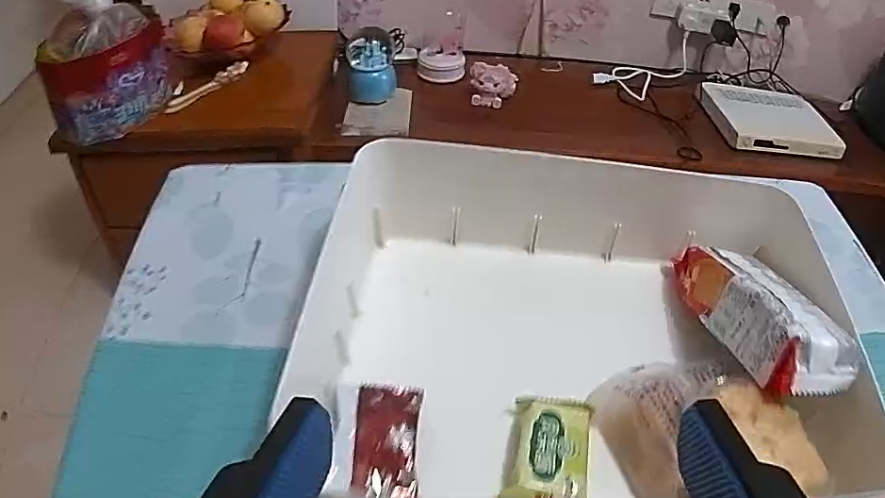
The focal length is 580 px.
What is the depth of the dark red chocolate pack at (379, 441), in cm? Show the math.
Physical span: about 3.5 cm
Opposite edges: (353, 439), (415, 445)
Span in pixels = sqrt((415 - 353)^2 + (445 - 439)^2) = 62 px
Depth = focal length * physical span / span in pixels = 580 * 3.5 / 62 = 32.7 cm
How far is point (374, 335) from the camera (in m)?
0.37
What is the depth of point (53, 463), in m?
0.84
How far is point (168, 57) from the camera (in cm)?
83.9
